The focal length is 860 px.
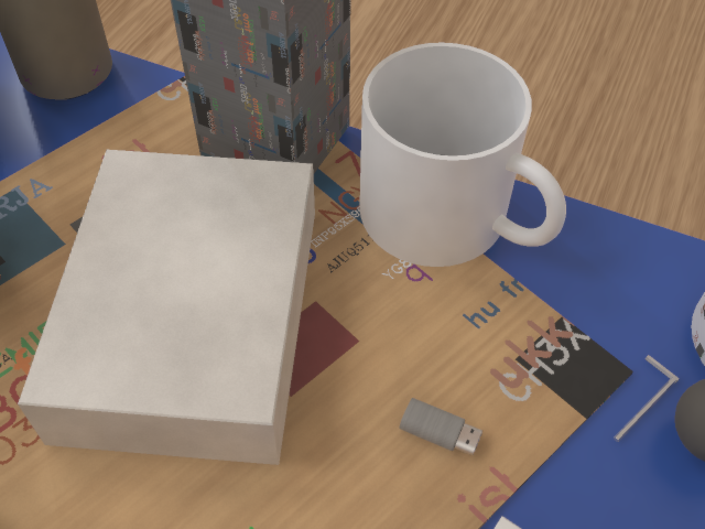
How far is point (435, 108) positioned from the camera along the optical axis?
51.3cm

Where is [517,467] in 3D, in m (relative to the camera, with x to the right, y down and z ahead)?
(0.081, 0.100, 0.425)

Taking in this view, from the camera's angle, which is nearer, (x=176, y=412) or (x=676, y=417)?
(x=176, y=412)

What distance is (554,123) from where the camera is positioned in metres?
1.55

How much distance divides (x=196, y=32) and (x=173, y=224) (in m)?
0.10

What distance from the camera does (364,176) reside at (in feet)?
1.58

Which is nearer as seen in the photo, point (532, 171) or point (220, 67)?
point (532, 171)

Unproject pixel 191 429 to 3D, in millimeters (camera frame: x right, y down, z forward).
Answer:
(-75, 76, 399)

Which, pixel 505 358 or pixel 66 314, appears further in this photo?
pixel 505 358

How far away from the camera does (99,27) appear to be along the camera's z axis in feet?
1.84

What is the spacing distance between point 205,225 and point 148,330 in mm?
68

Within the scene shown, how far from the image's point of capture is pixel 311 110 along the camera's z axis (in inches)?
19.43

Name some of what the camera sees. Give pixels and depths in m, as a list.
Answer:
- box (177, 310): 0.423 m
- mug (447, 190): 0.442 m
- plug (440, 427): 0.426 m
- hex key (651, 400): 0.448 m

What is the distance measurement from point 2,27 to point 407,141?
26.0 centimetres

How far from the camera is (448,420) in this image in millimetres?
428

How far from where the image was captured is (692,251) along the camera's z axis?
509mm

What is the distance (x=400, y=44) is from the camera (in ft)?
5.51

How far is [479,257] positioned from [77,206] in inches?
9.57
